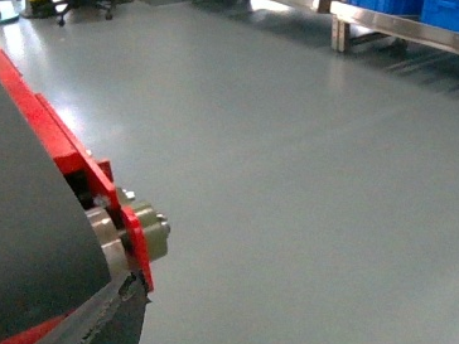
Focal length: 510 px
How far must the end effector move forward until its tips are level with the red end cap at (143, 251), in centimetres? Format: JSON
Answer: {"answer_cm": 30.3}
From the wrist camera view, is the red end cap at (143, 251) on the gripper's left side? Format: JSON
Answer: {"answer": true}
